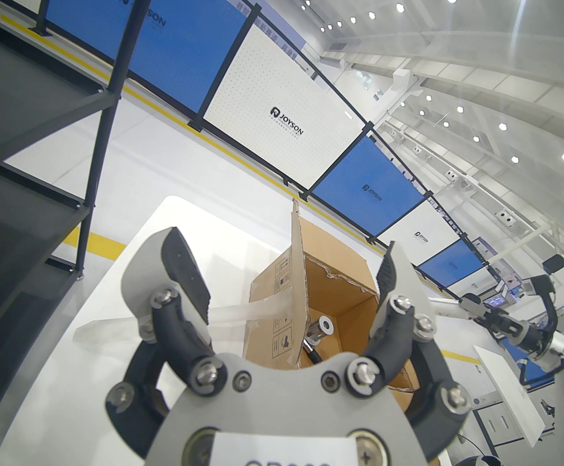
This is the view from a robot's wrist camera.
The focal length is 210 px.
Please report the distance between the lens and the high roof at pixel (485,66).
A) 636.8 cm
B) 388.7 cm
B
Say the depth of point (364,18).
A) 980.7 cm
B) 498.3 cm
B
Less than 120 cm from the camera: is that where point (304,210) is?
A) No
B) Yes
A
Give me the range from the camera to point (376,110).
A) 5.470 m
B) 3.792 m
A
